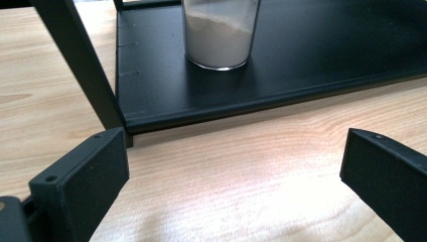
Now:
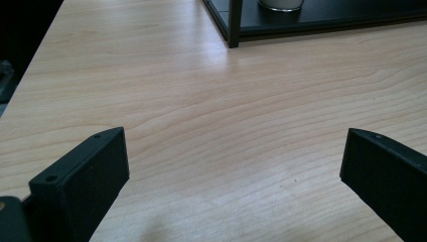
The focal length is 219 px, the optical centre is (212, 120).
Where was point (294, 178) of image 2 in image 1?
out of view
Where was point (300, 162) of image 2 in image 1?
out of view
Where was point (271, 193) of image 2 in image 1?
out of view
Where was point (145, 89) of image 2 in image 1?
out of view
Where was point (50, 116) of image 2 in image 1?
out of view
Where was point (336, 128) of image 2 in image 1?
out of view
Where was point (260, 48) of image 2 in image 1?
[167, 149]
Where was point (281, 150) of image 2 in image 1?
out of view
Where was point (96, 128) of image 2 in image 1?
out of view
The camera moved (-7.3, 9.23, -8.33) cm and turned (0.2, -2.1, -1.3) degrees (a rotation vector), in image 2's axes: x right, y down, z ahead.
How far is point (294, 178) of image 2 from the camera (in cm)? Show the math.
Match in image 1: out of view, so can't triangulate
Estimated depth ≈ 12.7 cm
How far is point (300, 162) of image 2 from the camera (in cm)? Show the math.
Match in image 1: out of view, so can't triangulate
Estimated depth ≈ 13.4 cm
